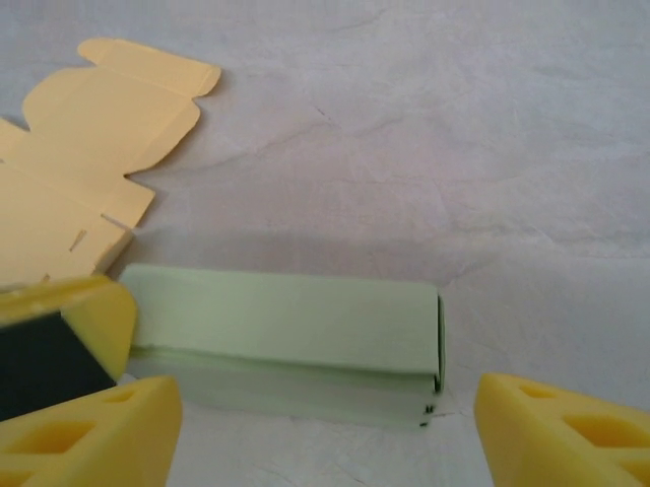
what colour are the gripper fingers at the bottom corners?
they're yellow.
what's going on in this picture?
a long pale green box lies on a greyish, marbled surface near a flattened yellowish cardboard piece, with yellow gripper parts along the bottom and left edges.
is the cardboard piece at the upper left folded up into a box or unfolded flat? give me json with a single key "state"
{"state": "unfolded flat"}
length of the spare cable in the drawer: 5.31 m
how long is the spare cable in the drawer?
the spare cable is 5.31 m long.
Which is at a greater distance from the camera, the paper box at column 289, row 325 or the point at column 515, row 273?
The point at column 515, row 273, it's more distant.
